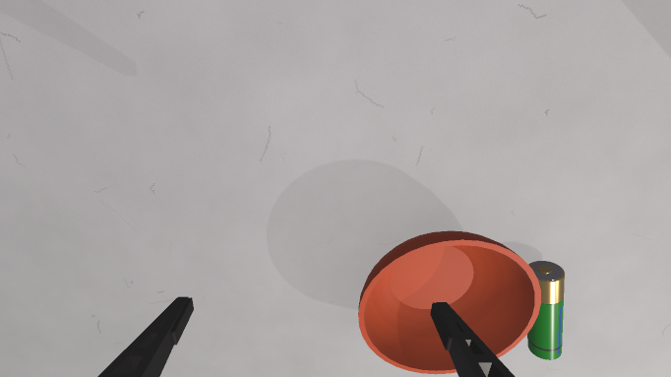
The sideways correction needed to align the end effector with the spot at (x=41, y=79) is 13 cm left.
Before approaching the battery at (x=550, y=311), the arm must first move 14 cm right and 6 cm down.
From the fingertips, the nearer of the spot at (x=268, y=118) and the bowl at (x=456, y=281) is the spot at (x=268, y=118).
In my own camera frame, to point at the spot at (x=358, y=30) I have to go up.
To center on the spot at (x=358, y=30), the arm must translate right.
